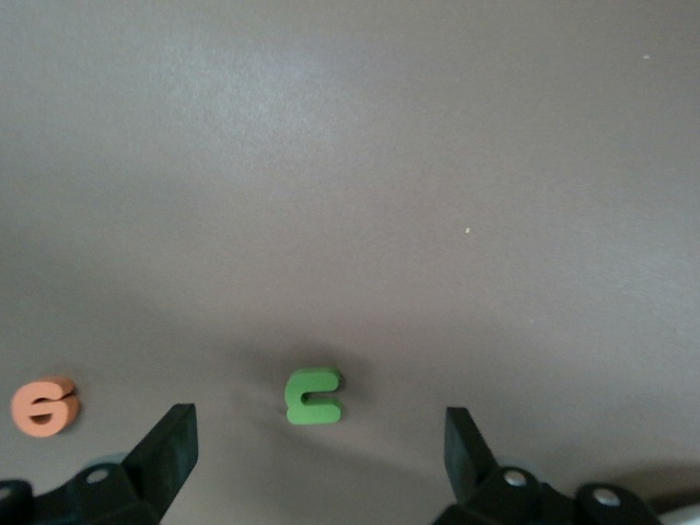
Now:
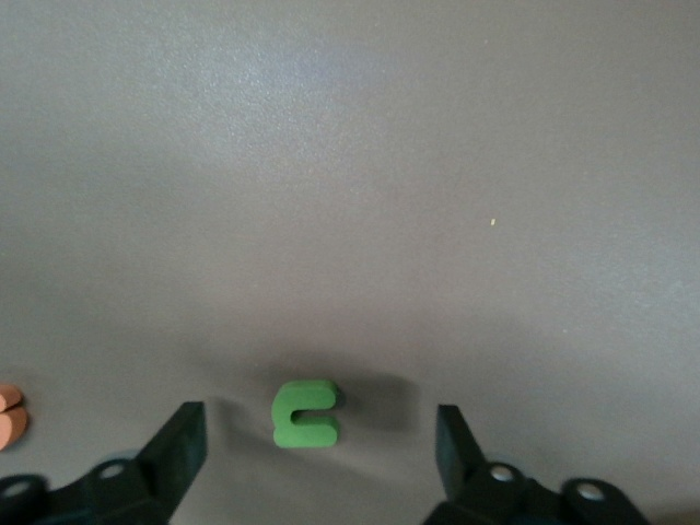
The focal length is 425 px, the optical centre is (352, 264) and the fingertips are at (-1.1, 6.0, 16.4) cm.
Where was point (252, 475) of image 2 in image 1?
[270, 446]
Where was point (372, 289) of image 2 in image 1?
[367, 289]
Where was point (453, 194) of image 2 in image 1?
[434, 207]
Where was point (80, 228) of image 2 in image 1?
[118, 243]
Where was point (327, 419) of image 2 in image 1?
[331, 400]
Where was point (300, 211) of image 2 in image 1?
[304, 225]
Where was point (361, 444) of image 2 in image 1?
[361, 420]
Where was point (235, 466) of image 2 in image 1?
[255, 440]
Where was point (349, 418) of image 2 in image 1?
[350, 399]
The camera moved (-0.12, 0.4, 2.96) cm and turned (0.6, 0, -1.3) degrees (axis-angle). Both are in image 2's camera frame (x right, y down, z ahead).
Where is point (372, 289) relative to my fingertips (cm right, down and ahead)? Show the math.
In image 1: (367, 289)
Lens distortion: small
Corrected for the turn = (367, 289) rotated by (-0.6, 0, 1.3) degrees = (366, 294)
Shift in x = 366 - 372 = -6 px, too small to triangulate
Depth by eye ≈ 16.1 cm
Right of the camera = (x - centre x) · depth / focal length = (372 - 352) · 16.1 / 425 = 0.8 cm
Down from the camera = (y - centre y) · depth / focal length = (289 - 264) · 16.1 / 425 = 0.9 cm
Offset = (right, down, depth) - fingertips = (0.8, 0.9, 16.1) - (-1.1, 6.0, 16.4) = (1.9, -5.1, -0.3) cm
Between the fingers? no
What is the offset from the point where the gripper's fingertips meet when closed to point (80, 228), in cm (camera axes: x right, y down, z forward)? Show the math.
In image 1: (118, 243)
Lens distortion: small
Corrected for the turn = (118, 243) rotated by (-0.6, 0, 1.3) degrees = (119, 242)
Shift in x = 119 - 80 = 39 px
Pixels from centre = 119 - 352 = -233 px
Depth = (focal length · move right - pixels from centre · move ahead) / shift = (425 · (-0.12) - (-233) · 2.96) / 39 = (-51 - (-689.68)) / 39 = 638.68 / 39 = 16.4 cm
Right of the camera = (x - centre x) · depth / focal length = (80 - 352) · 16.4 / 425 = -10.5 cm
Down from the camera = (y - centre y) · depth / focal length = (228 - 264) · 16.4 / 425 = -1.4 cm
Offset = (right, down, depth) - fingertips = (-10.5, -1.4, 16.4) - (-1.1, 6.0, 16.4) = (-9.4, -7.4, 0.0) cm
Between the fingers? no
